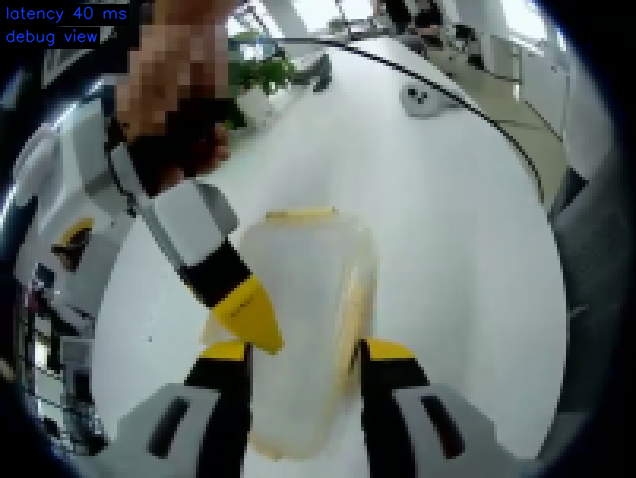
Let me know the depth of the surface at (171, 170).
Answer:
2.8 in
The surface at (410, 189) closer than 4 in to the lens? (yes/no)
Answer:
No
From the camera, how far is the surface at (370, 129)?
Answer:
12.1 in
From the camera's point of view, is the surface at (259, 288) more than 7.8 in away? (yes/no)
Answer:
No
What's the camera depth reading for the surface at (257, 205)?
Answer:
12.2 in
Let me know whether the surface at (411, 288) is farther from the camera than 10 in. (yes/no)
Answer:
No
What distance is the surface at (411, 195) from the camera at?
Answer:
8.6 in
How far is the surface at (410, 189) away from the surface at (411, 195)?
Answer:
0.4 in
